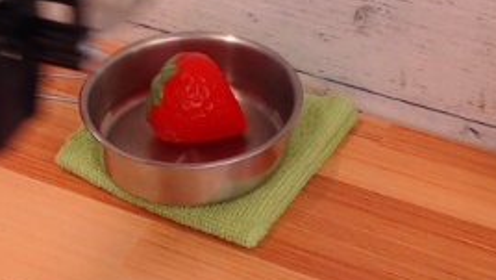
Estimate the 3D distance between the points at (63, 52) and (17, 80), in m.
0.019
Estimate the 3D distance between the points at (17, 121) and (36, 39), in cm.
3.2
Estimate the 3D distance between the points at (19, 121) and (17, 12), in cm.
4.9
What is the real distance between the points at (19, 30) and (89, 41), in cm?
2.3
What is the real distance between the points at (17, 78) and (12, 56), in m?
0.009
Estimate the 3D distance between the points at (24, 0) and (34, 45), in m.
0.014
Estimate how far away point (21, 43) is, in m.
0.360
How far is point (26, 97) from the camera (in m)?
0.393
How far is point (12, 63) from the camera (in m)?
0.358
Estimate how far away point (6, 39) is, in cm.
35.1
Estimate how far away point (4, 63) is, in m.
0.357
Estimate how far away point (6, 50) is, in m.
0.354
